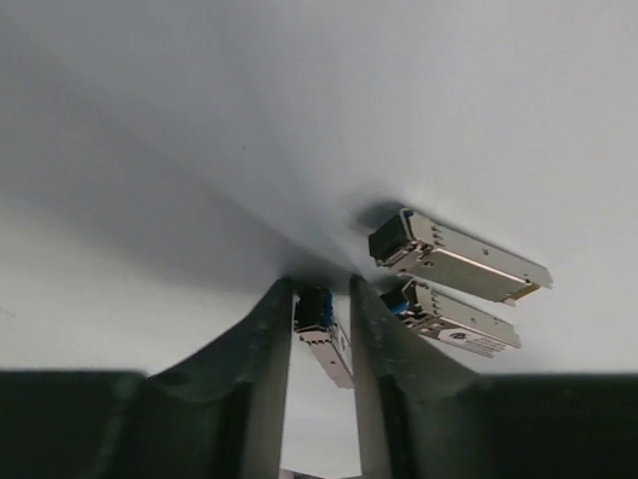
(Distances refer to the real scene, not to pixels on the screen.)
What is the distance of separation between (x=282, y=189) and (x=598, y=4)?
6.9 cm

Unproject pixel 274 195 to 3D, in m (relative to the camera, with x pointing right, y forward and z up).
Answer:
(-0.010, 0.111, 0.010)

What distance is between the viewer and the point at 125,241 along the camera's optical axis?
0.128 meters

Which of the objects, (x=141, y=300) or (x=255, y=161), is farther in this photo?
(x=141, y=300)

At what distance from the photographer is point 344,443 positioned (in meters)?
0.320

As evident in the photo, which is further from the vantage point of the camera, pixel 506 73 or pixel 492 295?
pixel 492 295

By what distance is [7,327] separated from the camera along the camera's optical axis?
0.569 feet

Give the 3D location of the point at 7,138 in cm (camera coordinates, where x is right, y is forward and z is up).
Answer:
(-6.4, 9.7, 2.1)

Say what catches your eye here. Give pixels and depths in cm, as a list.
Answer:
- small silver plug (324, 336): 14.3 cm

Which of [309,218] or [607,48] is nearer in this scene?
[607,48]

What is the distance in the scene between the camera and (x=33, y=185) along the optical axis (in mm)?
110

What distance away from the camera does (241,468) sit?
0.202 feet

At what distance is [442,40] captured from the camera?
7.8 centimetres

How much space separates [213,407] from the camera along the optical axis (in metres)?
0.045

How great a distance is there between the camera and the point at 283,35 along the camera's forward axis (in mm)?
78

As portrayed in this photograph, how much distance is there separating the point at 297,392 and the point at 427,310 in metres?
0.111

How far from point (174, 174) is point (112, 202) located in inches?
0.79

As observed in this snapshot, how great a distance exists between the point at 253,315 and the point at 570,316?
11.6 centimetres
